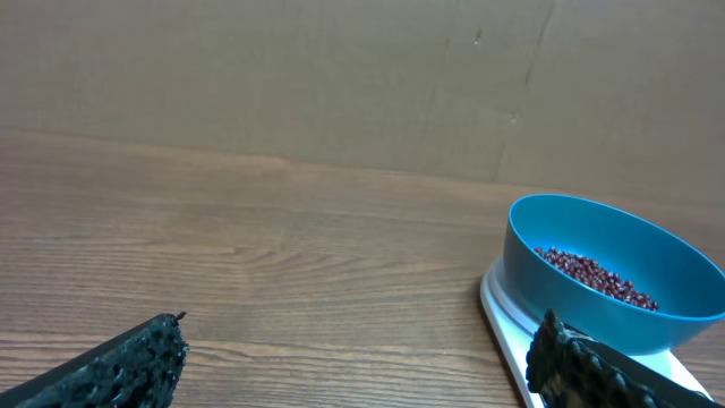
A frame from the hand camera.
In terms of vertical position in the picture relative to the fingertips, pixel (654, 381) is further down.
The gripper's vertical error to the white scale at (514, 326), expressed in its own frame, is 15.9 cm down.
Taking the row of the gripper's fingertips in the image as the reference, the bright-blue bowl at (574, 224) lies above it.
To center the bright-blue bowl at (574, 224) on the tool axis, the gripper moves 22.2 cm right and 11.6 cm down.
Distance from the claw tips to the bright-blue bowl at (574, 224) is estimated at 36.6 cm.
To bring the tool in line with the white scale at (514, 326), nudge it right.
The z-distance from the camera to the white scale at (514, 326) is 31.3 cm.
